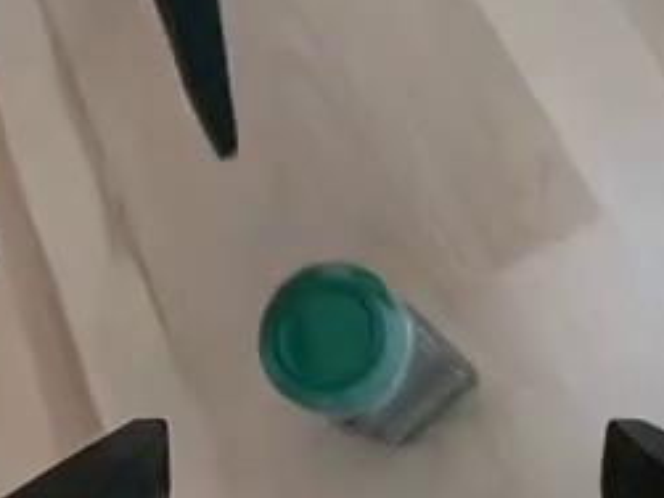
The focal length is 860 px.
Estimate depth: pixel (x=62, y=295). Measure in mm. 408mm.
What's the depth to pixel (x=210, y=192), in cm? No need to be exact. 40cm.
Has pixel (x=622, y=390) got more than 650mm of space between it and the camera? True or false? False.
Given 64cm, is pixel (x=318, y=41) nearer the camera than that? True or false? True.
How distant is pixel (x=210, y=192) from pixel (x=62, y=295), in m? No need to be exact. 0.09m.
